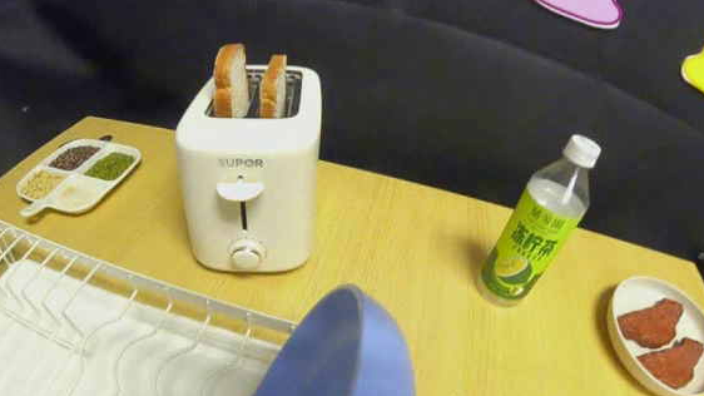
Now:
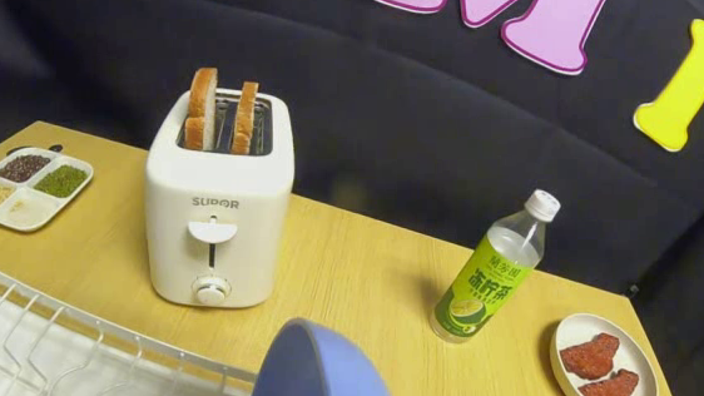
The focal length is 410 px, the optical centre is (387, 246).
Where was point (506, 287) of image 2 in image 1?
[551, 241]
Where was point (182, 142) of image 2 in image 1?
[210, 112]
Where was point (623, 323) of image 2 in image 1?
[687, 289]
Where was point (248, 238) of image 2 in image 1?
[278, 198]
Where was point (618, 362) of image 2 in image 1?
[681, 330]
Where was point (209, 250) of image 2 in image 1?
[241, 211]
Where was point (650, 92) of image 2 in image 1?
[695, 43]
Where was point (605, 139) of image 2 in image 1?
[655, 93]
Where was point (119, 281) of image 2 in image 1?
[163, 253]
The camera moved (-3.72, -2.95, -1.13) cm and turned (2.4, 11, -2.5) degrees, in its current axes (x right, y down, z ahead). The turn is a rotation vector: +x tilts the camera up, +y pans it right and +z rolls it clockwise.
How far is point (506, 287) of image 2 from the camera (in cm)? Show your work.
In image 1: (551, 241)
Lens distortion: too large to triangulate
Depth by eye ≈ 38.0 cm
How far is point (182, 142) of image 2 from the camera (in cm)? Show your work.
In image 1: (210, 112)
Lens distortion: too large to triangulate
Depth by eye ≈ 29.8 cm
